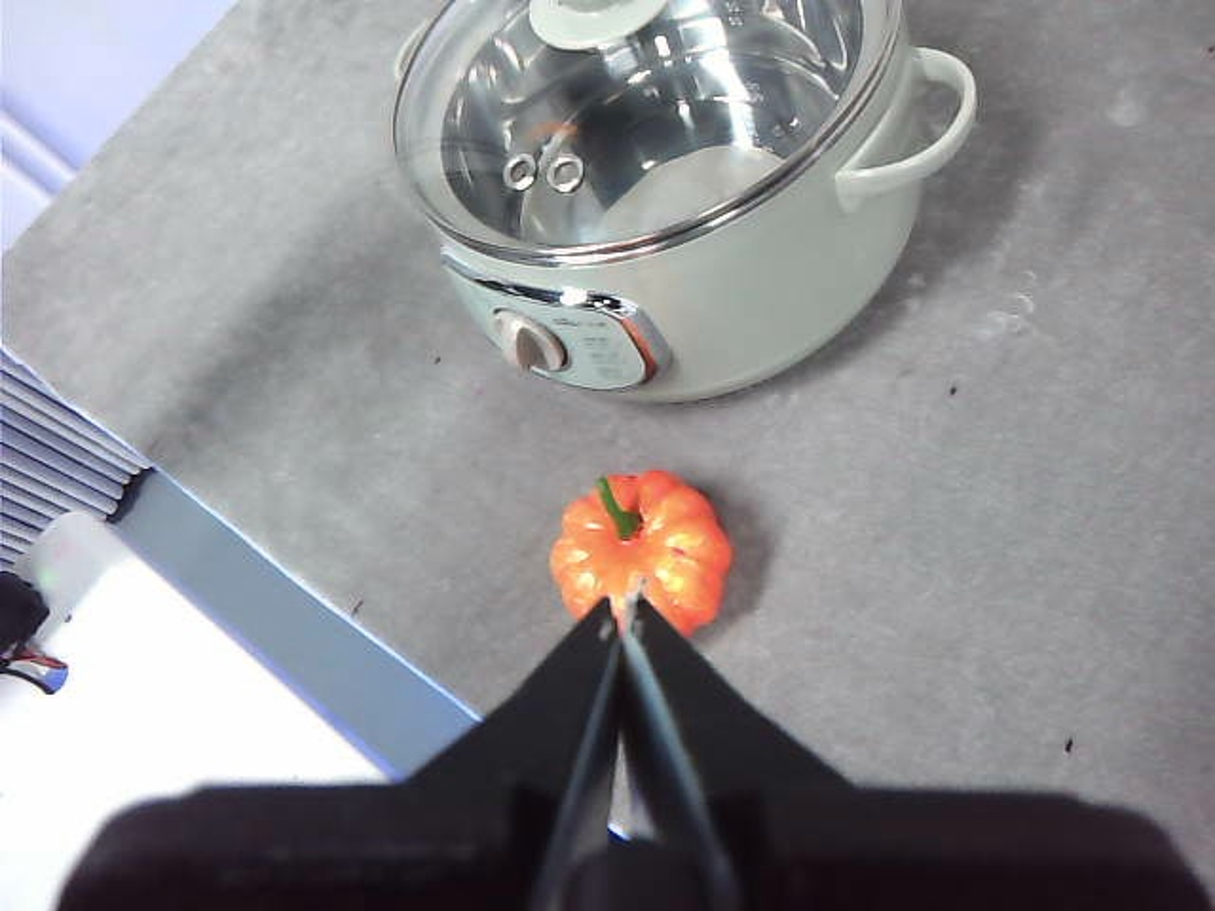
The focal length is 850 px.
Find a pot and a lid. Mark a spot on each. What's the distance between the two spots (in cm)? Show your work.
Pot: at (669, 190), depth ≈ 51.5 cm
Lid: at (545, 152), depth ≈ 50.2 cm
Difference across the image ≈ 7.5 cm
Depth difference = 51.5 − 50.2 = 1.3 cm
Distance = √(difference across the image² + depth difference²) = √(7.5² + 1.3²) = 7.6 cm
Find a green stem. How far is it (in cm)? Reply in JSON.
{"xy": [627, 520], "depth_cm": 37.9}
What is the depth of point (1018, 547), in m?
0.374
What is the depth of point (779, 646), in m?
0.390
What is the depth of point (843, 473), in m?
0.416
